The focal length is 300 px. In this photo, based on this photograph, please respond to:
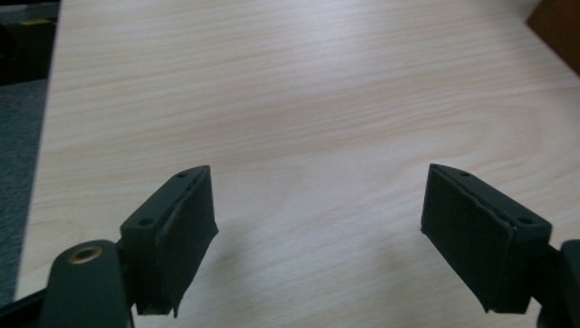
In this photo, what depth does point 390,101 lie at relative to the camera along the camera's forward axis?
0.15 metres

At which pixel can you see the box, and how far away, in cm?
(561, 28), 16.5 cm

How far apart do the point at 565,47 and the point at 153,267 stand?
22.7 centimetres

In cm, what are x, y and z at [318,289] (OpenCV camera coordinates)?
(1.0, 4.7, 11.1)

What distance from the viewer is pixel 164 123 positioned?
0.478 ft

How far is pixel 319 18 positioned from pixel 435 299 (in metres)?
0.16

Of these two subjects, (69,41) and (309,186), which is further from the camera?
(69,41)

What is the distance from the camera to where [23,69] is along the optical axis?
110.8 centimetres

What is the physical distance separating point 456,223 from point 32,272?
5.87 inches

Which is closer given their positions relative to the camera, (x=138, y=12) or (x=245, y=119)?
(x=245, y=119)

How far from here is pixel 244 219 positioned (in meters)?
0.12

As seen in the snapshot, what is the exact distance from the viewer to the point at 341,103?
0.500 feet

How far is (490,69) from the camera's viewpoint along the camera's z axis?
0.17m

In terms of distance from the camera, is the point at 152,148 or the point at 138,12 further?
the point at 138,12

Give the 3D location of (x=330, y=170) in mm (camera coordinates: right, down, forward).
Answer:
(18, 3, 134)

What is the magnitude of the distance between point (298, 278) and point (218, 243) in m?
0.03

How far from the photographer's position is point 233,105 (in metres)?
0.15

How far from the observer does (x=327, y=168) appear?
13.5cm
